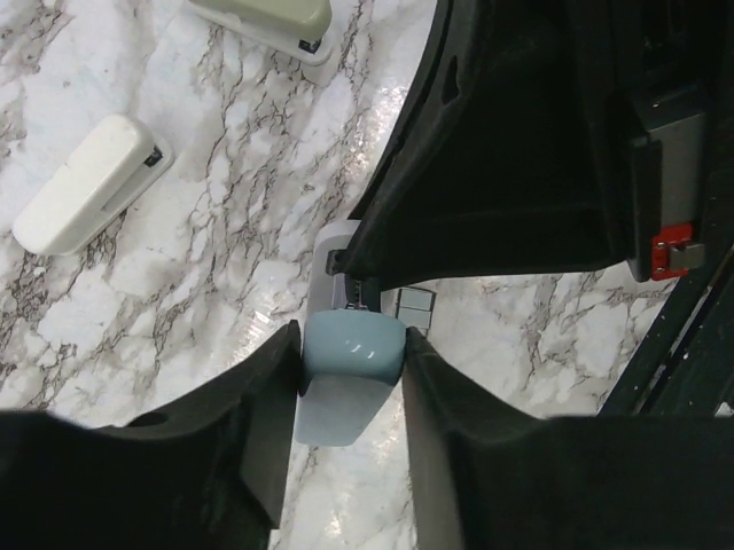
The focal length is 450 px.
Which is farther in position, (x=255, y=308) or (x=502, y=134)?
(x=255, y=308)

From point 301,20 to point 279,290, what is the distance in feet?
0.570

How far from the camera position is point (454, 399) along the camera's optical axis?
85 mm

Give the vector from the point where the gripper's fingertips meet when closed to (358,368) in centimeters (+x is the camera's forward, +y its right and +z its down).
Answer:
(-3.0, 0.3, 0.5)

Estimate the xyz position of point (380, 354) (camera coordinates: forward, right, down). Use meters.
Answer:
(0.120, 0.003, 0.020)

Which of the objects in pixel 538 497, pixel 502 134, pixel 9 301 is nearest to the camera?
pixel 538 497

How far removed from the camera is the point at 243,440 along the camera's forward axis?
0.078 m

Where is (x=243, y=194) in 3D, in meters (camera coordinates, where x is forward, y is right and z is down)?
(0.317, -0.089, -0.061)

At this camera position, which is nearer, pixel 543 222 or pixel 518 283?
pixel 543 222

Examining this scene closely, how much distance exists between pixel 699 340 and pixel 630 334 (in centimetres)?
5.7

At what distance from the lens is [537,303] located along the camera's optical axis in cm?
33.5

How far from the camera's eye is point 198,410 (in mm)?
79

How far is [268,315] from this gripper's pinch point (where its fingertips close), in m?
0.182

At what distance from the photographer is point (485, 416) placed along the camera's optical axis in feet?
0.246

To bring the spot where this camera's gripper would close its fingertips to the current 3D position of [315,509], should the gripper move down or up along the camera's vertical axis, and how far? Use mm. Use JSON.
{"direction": "down", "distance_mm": 147}

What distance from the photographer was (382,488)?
0.327 metres

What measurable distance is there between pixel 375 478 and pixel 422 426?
0.870 feet

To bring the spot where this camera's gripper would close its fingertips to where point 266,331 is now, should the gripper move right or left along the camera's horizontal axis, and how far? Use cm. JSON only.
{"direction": "left", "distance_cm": 6.7}

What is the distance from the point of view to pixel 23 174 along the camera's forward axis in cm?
30.4

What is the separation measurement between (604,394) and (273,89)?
1.095ft

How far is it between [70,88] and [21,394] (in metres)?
0.214

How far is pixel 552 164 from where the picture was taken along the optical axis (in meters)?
0.103

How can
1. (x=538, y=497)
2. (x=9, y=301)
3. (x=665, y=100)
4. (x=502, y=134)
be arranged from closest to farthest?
1. (x=538, y=497)
2. (x=665, y=100)
3. (x=502, y=134)
4. (x=9, y=301)

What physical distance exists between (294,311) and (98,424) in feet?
0.514

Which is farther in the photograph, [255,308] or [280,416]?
[255,308]

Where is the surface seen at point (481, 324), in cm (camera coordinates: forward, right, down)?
(33.1, 8.2, 3.3)

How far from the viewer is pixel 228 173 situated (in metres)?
0.316
